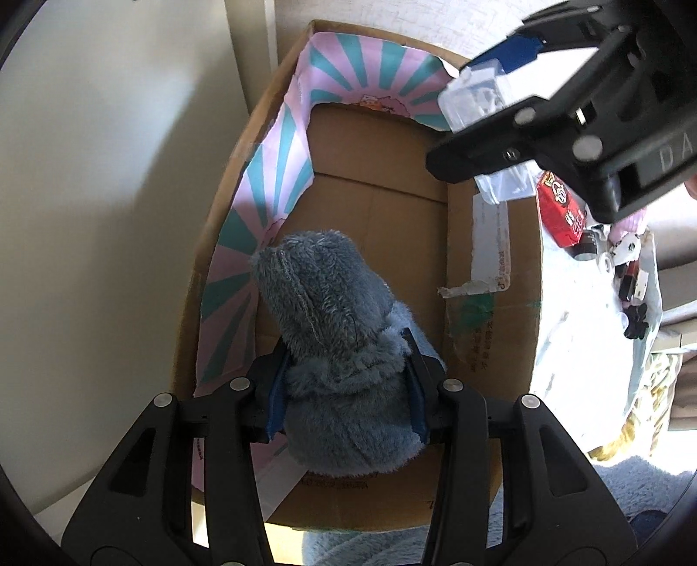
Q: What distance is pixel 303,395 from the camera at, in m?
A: approx. 0.090 meters
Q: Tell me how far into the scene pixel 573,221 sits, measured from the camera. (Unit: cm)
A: approx. 22.4 centimeters
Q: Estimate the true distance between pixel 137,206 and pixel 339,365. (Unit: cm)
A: approx. 19.3 centimeters
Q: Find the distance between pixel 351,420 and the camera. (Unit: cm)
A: approx. 8.5 centimeters
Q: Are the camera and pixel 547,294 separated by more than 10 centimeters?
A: yes
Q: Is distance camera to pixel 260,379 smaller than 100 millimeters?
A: yes
